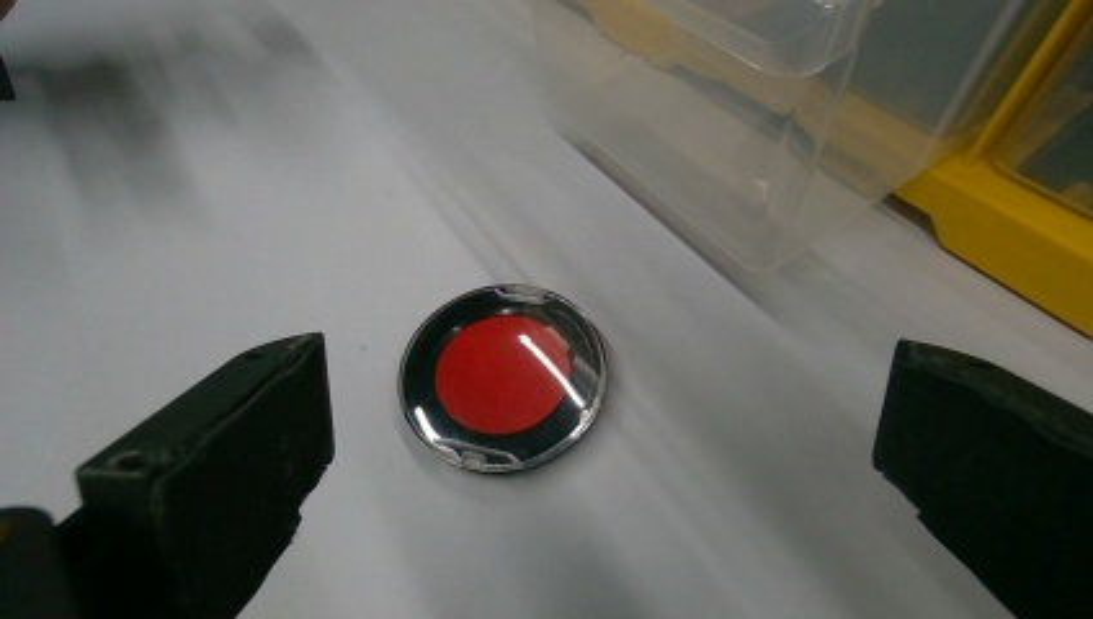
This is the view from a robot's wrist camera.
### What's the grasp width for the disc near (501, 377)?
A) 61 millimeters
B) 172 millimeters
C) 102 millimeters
A)

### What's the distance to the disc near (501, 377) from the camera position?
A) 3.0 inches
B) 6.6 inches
B)

